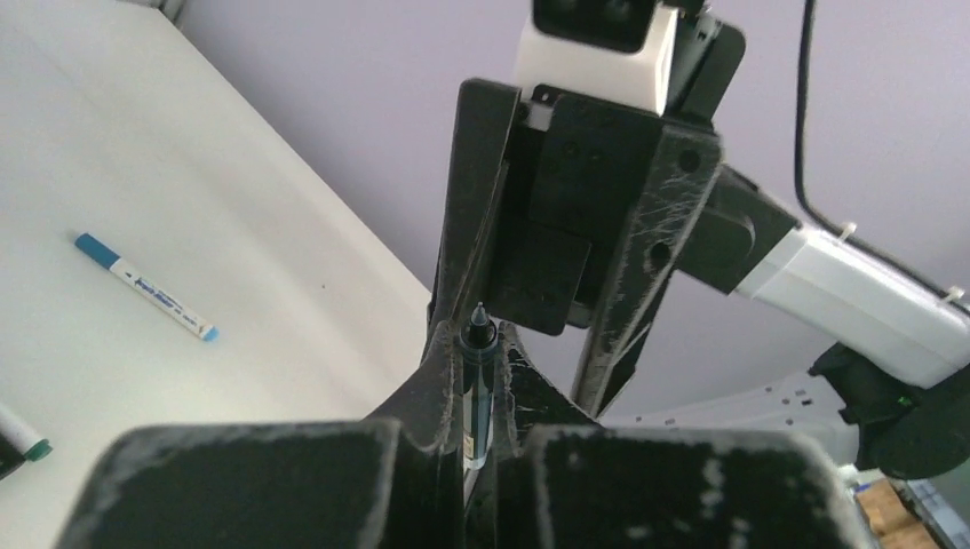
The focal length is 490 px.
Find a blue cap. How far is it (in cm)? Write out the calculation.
Pixel: (89, 245)
Edges: (78, 236), (113, 263)
Span in pixels = √((113 − 78)² + (263 − 236)²) = 44 px
Real span ≈ 3.2 cm
Depth = focal length × real span / span in pixels = 490 × 3.2 / 44 = 35.6 cm
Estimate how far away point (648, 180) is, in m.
0.165
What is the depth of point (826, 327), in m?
0.316
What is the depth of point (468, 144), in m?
0.172
